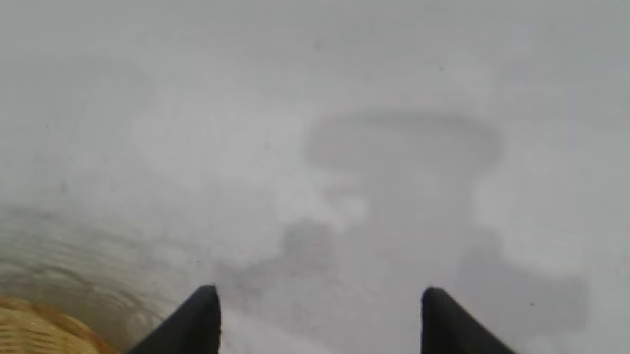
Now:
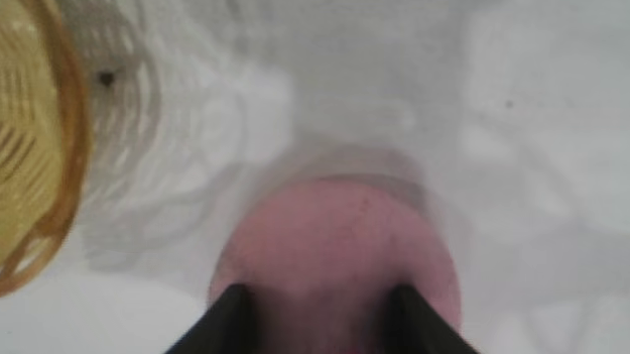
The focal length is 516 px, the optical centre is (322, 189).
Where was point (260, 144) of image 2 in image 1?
out of view
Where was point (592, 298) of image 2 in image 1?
out of view
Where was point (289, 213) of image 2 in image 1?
out of view
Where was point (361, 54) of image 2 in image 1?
out of view
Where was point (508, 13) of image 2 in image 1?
[379, 343]
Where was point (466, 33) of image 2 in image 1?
out of view
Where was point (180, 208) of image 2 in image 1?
out of view
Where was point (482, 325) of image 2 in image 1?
out of view
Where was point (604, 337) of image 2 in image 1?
out of view
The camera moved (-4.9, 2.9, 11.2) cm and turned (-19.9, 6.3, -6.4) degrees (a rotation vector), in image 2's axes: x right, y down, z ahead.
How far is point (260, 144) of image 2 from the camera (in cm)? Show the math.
Same point in image 1: out of view, so can't triangulate
Estimated depth ≈ 14.0 cm
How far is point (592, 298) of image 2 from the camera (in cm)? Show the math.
Same point in image 1: out of view, so can't triangulate
Estimated depth ≈ 14.7 cm
